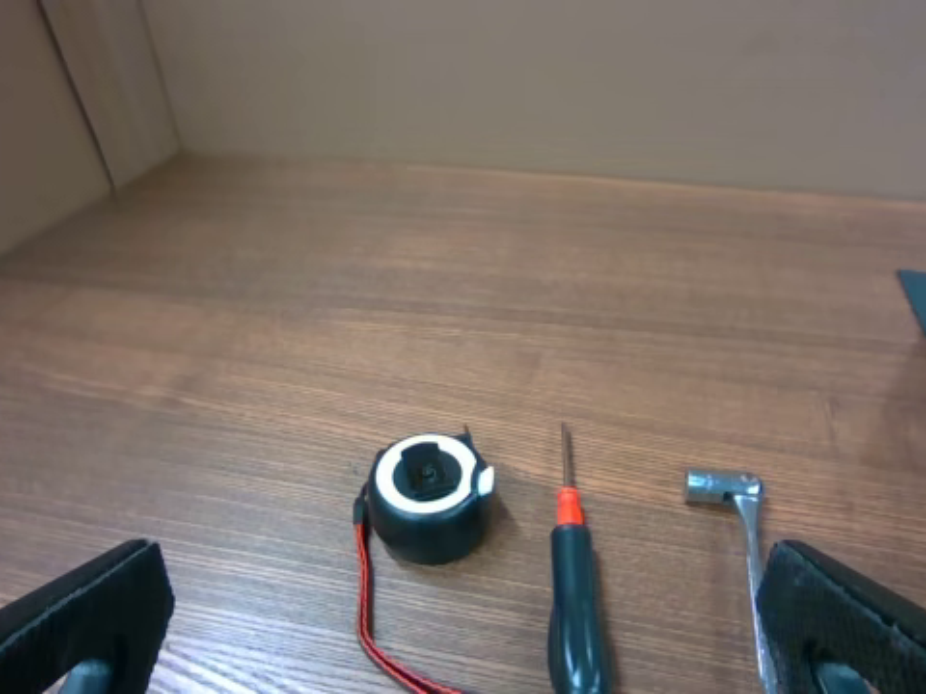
> what's the forward distance to the round black tape reel from the fingertips along the gripper's pointing direction
15.0 cm
> how far do the fingers have to go forward to get to the screwdriver
7.9 cm
> Sideways distance, fingertips to the round black tape reel?
left: 1.6 cm
> The screwdriver, left of the hand or right of it?
right
> Per the end effector's camera, does it need to go up or down to point at the screwdriver?
down
